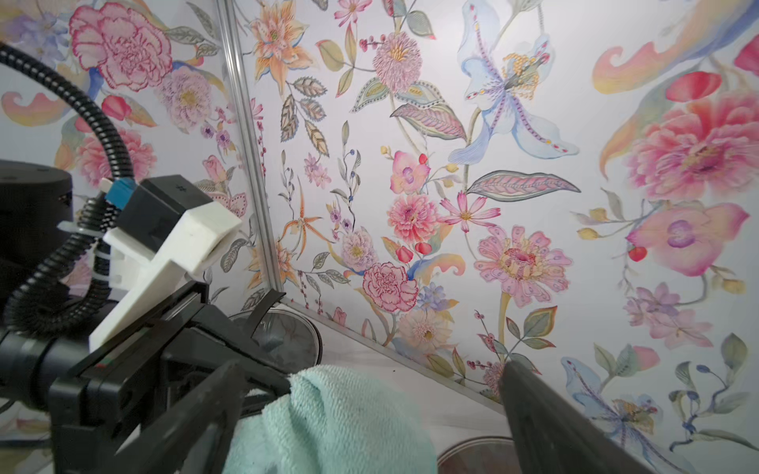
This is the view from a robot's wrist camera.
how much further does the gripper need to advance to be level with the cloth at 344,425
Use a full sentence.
Projected onto the approach axis, the distance from the fingertips to the cloth at 344,425 comes to 19 millimetres.

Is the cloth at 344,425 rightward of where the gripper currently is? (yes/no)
no

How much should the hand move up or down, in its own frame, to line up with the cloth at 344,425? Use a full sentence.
The up/down offset of the cloth at 344,425 from the tool axis, in gripper coordinates, is 62 millimetres down.

